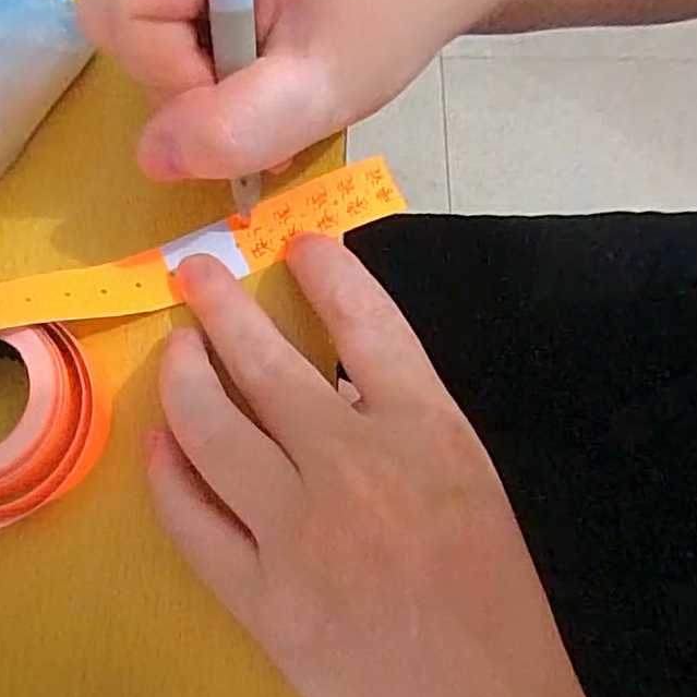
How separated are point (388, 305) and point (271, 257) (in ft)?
0.166

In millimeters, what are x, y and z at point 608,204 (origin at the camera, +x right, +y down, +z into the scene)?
(407, -225, 1161)

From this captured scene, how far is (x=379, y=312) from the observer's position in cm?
18.7

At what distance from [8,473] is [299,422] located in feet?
0.267

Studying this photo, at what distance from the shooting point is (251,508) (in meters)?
0.161

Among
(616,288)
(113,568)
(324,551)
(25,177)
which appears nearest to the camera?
(324,551)

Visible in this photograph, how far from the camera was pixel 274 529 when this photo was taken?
6.31 inches

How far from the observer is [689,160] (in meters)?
1.131

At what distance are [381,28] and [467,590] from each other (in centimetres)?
15.1

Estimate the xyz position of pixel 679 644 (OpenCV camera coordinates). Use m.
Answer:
(0.198, 0.181, 0.417)

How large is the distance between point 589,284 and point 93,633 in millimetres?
402

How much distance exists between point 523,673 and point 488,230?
36.4 centimetres

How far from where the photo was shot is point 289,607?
16.0 cm

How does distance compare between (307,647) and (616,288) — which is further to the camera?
(616,288)

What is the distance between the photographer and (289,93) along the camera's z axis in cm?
17.6

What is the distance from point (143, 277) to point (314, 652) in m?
0.125

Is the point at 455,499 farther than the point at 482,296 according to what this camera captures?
No

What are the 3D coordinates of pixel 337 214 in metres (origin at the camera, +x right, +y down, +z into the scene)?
(-0.005, -0.044, 0.227)

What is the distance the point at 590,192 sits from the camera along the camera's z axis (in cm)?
115.5

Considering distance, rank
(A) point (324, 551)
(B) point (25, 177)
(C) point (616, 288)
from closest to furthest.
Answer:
1. (A) point (324, 551)
2. (B) point (25, 177)
3. (C) point (616, 288)

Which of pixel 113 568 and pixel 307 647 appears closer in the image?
pixel 307 647

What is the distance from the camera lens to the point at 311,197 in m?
0.226

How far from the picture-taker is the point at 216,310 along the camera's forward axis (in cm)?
19.4
